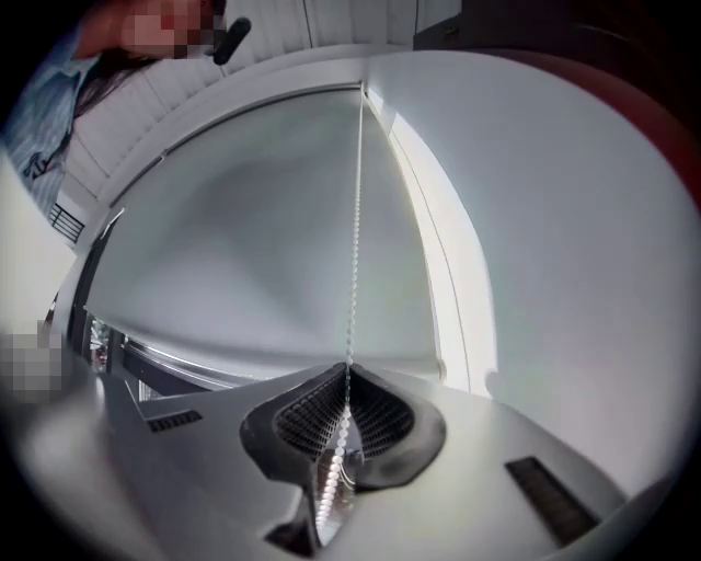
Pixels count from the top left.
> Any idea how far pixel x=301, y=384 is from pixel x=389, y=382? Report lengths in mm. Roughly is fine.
45
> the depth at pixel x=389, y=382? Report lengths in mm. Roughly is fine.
76
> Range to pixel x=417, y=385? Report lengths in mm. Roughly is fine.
72
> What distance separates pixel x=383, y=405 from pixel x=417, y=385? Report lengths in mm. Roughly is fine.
20
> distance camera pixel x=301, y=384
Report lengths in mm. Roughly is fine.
75
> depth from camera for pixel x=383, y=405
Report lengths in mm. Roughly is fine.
69
